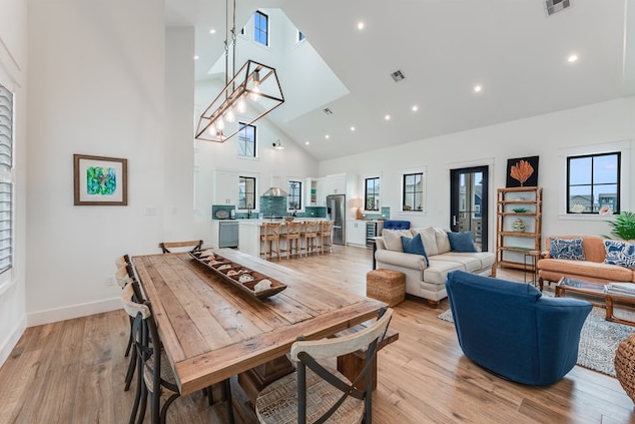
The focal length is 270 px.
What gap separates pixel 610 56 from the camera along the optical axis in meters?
4.15

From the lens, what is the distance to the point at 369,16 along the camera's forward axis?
4.81m

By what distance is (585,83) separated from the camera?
15.3 ft

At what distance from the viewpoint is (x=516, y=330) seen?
6.30 feet

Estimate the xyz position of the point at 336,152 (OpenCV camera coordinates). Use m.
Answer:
(0.69, -2.20, 9.88)

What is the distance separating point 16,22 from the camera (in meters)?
2.46

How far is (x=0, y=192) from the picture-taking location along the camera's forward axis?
2.22m

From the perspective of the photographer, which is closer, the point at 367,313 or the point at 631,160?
the point at 367,313

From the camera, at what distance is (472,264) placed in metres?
3.90

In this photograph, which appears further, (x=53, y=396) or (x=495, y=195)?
(x=495, y=195)

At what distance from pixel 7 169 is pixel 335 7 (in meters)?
5.21

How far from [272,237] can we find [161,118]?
143 inches

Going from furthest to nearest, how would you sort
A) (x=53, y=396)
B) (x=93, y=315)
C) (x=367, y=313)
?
(x=93, y=315) → (x=53, y=396) → (x=367, y=313)

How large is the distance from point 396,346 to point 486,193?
5268 mm

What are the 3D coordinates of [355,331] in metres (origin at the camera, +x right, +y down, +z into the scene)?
(0.24, 0.75, 1.69)

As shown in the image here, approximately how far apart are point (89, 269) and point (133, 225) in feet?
2.17

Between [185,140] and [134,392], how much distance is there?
4057mm

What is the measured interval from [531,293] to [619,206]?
4849 mm

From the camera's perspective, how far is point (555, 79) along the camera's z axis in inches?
187

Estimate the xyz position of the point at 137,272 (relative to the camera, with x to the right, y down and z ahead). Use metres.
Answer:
(-1.49, 0.50, 2.21)

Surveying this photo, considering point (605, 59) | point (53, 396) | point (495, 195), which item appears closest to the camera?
point (53, 396)

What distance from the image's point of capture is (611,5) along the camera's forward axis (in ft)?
11.7

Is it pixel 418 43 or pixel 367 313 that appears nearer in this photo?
pixel 367 313
